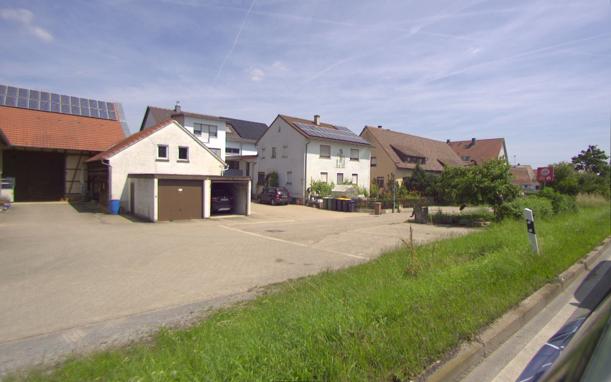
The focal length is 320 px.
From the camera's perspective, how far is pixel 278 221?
61.7 feet

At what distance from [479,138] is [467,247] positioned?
232ft

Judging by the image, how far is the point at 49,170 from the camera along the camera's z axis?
2812 cm

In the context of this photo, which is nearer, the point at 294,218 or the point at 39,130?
the point at 294,218

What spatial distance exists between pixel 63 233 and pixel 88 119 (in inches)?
955

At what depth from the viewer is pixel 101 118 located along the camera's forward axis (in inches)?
1304

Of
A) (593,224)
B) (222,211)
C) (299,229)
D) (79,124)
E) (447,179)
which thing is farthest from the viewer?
(79,124)

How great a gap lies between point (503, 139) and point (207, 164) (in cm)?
6442

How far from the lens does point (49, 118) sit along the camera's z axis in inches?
1162

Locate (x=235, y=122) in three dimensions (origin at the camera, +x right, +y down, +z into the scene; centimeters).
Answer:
(-911, -872, 4392)

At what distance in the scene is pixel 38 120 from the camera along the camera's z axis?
2884cm

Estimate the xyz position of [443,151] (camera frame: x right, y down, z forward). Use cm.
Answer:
(2514, -607, 5587)

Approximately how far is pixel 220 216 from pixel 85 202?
16.1 metres

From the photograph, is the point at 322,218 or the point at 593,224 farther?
the point at 322,218

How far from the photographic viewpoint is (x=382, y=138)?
45.1 m

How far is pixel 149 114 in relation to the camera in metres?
38.1

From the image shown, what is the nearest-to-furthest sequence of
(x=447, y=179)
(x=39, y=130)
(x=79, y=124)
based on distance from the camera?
1. (x=447, y=179)
2. (x=39, y=130)
3. (x=79, y=124)

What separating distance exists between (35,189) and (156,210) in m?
18.8

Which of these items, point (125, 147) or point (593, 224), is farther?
point (125, 147)

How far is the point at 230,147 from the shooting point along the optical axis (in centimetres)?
3954

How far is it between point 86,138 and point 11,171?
236 inches

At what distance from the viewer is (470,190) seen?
55.3 feet

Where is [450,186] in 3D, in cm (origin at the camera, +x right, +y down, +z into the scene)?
(917, -9, 1941)
